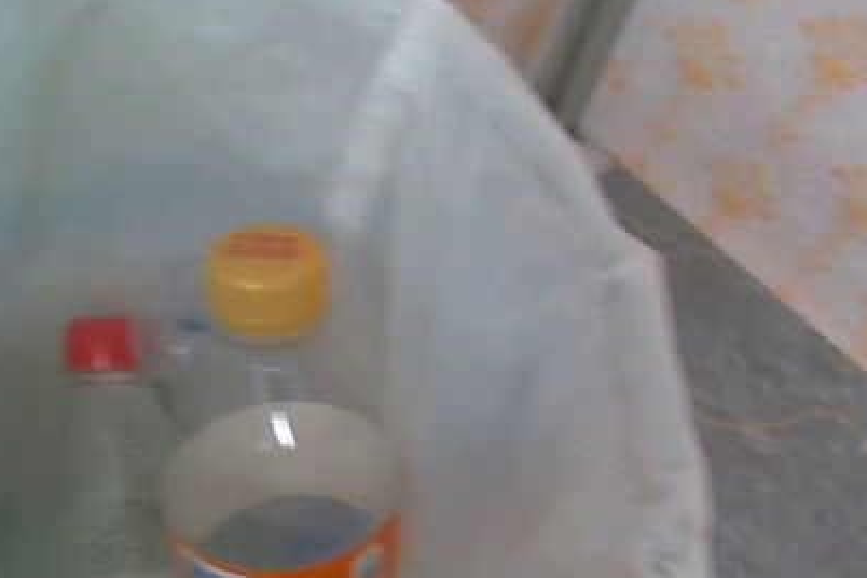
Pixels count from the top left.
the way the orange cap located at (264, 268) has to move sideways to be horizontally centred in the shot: right.
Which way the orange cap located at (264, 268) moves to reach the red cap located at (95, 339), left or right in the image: left.
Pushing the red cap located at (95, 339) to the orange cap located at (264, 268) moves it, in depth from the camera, closer
